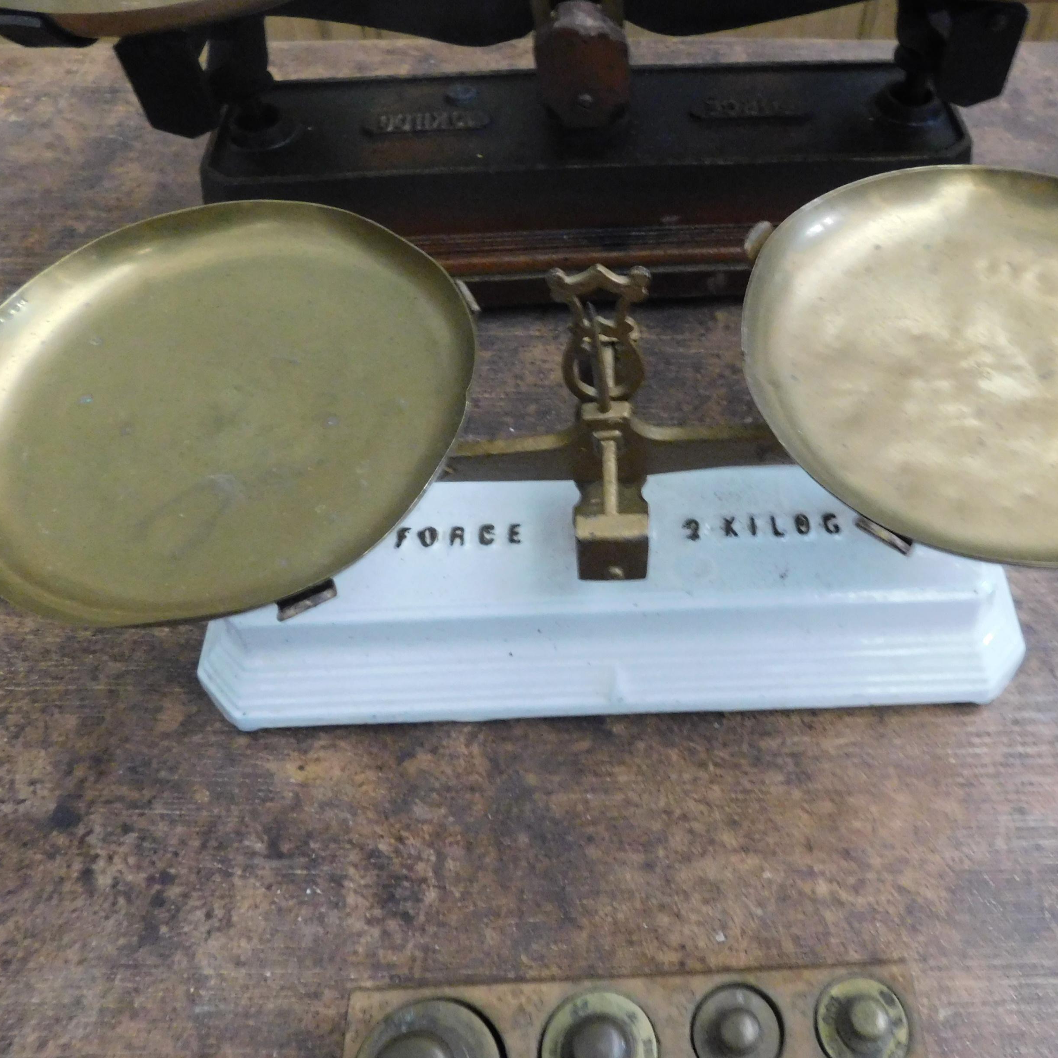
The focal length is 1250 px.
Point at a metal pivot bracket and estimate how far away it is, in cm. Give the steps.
Pixel: (609, 432)
Endpoints: (598, 266), (618, 578)
Size in pixels = √((618 − 598)² + (578 − 266)²) = 313 px
Real size ≈ 10.0 cm
Distance = focal length × real size / size in pixels = 1250 × 10.0 / 313 = 39.9 cm
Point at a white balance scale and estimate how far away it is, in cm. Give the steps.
Pixel: (622, 641)
Endpoints: (205, 641), (1006, 596)
Size in pixels = √((1006 − 205)² + (641 − 596)²) = 802 px
Real size ≈ 28.7 cm
Distance = focal length × real size / size in pixels = 1250 × 28.7 / 802 = 44.7 cm
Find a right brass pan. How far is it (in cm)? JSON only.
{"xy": [1018, 366], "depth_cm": 39.0}
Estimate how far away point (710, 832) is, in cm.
43.2
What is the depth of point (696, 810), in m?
0.437
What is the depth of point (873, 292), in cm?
40.8
